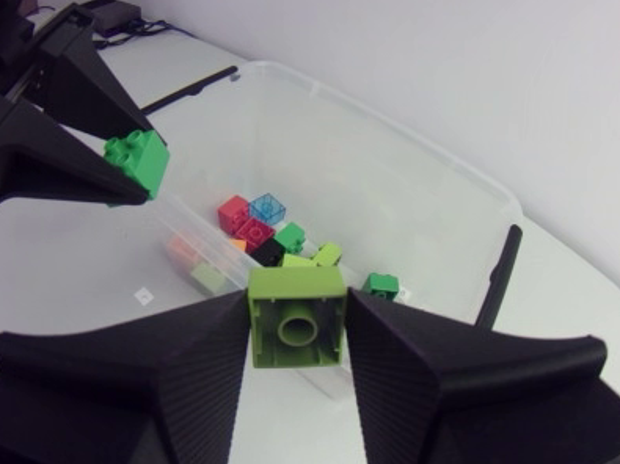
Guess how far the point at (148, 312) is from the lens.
Approximately 33.1 centimeters.
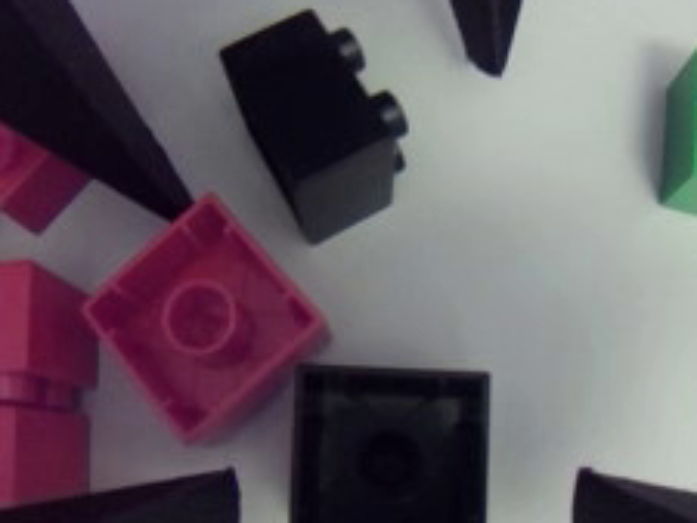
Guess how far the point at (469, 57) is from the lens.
Approximately 14.4 centimeters.
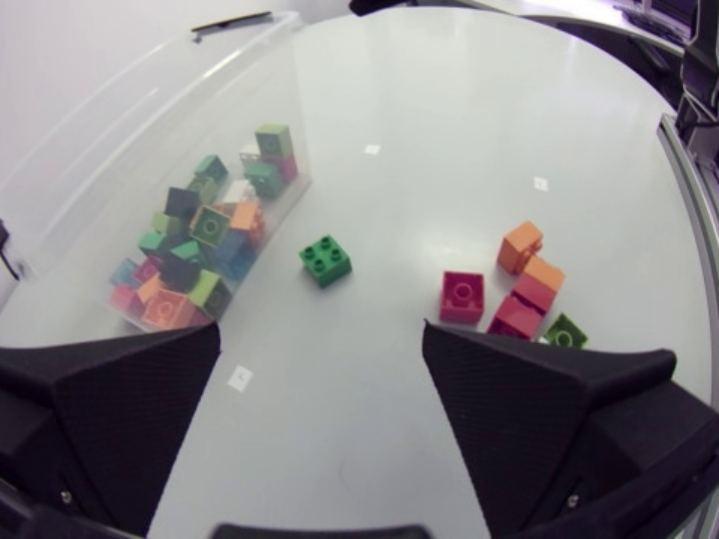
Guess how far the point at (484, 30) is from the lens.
Approximately 60.4 centimeters.
